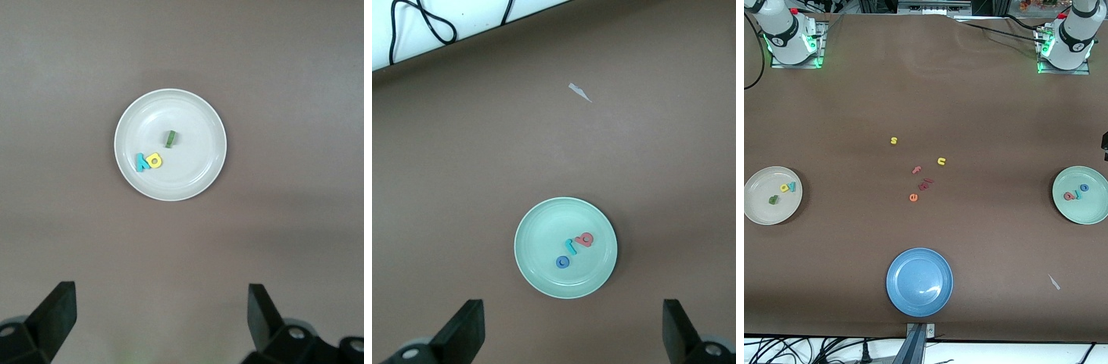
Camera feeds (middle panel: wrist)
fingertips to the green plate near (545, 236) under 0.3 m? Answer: no
